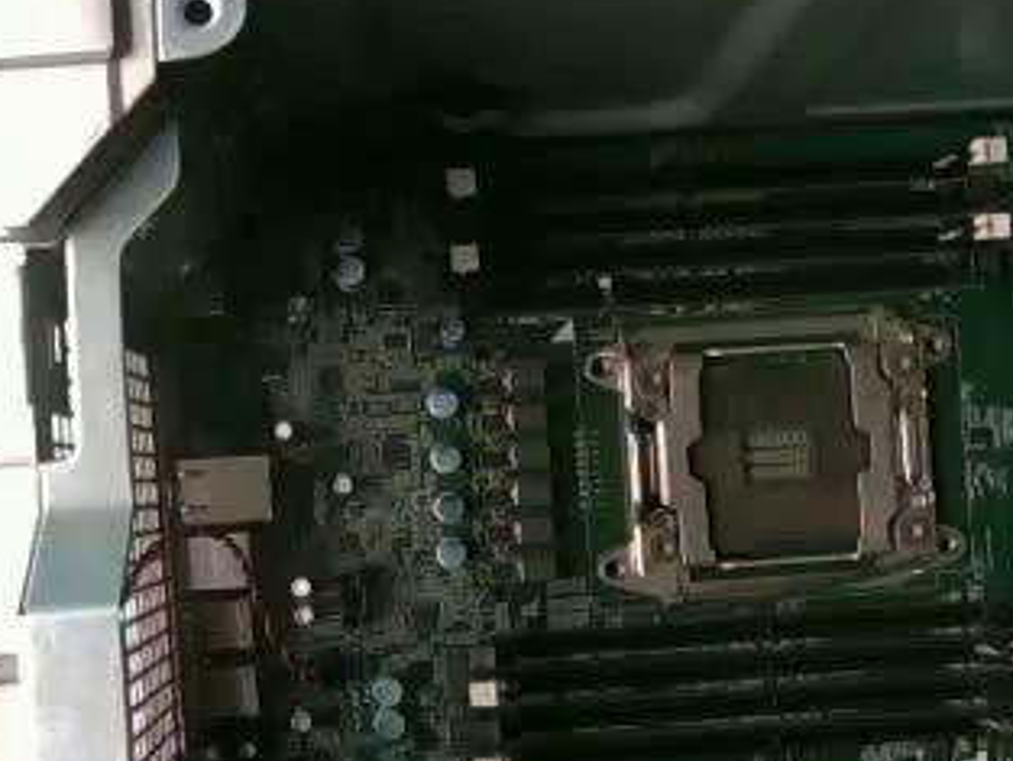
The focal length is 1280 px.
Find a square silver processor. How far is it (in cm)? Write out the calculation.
Location: (778, 477)
Opposite edges: (625, 466), (929, 445)
Size in the image = sqrt((929 - 625)^2 + (466 - 445)^2) = 305 px
Physical size ≈ 8.4 cm
Depth = focal length * physical size / size in the image = 1280 * 8.4 / 305 = 35.3 cm
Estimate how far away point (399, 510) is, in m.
0.353
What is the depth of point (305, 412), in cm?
35.3
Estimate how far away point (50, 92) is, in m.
0.207
